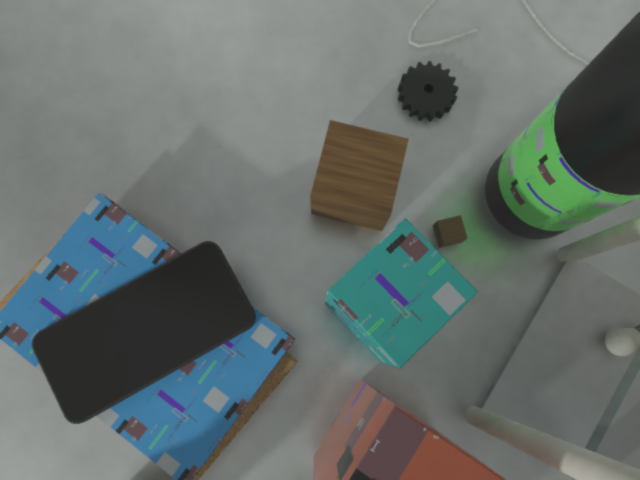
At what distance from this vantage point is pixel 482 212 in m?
0.52

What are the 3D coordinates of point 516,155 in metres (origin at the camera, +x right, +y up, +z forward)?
(0.149, 0.064, 0.443)

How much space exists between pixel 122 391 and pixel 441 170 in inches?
12.72

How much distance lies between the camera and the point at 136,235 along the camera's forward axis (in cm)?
45.0

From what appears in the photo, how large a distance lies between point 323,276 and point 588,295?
0.23 m

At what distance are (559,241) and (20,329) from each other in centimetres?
44.8

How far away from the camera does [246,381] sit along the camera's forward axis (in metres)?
0.43

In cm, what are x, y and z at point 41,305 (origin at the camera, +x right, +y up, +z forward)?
(-21.0, -4.9, 44.0)

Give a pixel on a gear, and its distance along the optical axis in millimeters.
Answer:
(432, 83), 529 millimeters

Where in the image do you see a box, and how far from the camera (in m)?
(399, 295), 0.383 m

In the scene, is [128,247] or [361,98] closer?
[128,247]

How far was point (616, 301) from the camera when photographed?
1.627ft

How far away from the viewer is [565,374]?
1.591 feet

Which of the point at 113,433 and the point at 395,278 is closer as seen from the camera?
the point at 395,278

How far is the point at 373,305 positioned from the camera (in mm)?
382

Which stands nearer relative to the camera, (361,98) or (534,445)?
(534,445)

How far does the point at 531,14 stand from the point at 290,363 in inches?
15.54

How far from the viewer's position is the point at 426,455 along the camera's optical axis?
27.2 centimetres

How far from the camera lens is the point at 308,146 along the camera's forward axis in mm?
531
